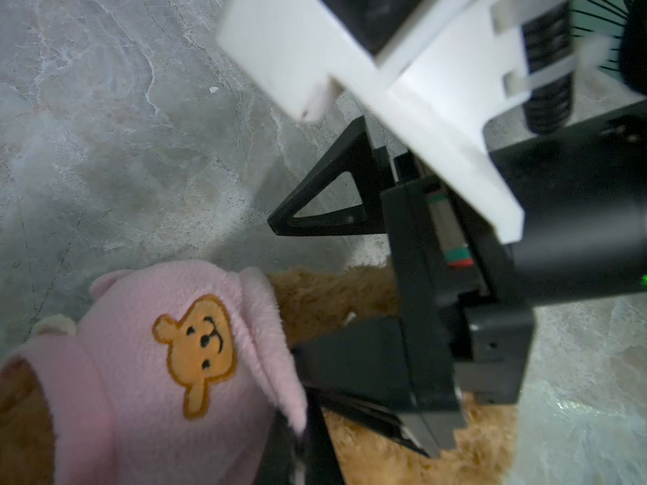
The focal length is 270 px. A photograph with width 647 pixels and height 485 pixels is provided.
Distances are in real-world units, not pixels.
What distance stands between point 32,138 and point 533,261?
0.34 meters

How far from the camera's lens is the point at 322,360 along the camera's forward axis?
0.267 feet

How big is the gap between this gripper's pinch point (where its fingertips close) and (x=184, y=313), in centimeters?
5.1

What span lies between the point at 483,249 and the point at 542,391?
207mm

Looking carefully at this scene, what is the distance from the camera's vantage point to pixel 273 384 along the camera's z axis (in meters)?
0.08

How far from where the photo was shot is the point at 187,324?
9.6 cm

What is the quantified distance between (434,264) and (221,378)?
7.6 centimetres

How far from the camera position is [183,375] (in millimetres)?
89

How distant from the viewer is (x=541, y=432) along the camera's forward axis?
20.6 centimetres

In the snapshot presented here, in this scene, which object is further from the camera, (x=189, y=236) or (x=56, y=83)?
(x=56, y=83)

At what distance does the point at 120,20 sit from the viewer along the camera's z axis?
0.857 feet

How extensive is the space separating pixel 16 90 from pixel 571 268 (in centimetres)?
38.9

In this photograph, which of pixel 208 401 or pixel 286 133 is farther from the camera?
pixel 286 133

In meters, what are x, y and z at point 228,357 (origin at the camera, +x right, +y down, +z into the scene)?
(-0.034, 0.038, 0.091)

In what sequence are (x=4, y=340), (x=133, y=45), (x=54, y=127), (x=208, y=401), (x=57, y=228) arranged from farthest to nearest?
(x=133, y=45)
(x=54, y=127)
(x=57, y=228)
(x=4, y=340)
(x=208, y=401)

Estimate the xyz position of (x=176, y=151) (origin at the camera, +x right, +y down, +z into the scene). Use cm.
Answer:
(-12.8, -7.3, 22.4)

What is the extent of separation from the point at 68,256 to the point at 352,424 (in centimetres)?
21.9

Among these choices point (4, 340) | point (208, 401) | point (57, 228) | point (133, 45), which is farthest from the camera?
point (133, 45)

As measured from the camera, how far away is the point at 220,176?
8.83 inches

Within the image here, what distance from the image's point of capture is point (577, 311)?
245 mm

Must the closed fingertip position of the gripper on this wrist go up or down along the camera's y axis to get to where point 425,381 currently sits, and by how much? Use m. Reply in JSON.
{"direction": "up", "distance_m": 0.025}

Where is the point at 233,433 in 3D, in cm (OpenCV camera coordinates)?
(-3.0, 5.9, 8.5)

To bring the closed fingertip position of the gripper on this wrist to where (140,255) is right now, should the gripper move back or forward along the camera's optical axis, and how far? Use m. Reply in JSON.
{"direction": "forward", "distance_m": 0.098}

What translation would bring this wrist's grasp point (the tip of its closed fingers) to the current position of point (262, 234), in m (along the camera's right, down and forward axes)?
(-0.038, -0.059, 0.122)

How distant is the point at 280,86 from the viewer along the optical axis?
0.198ft

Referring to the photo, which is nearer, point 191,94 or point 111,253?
point 111,253

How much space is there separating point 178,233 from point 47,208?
0.10 meters
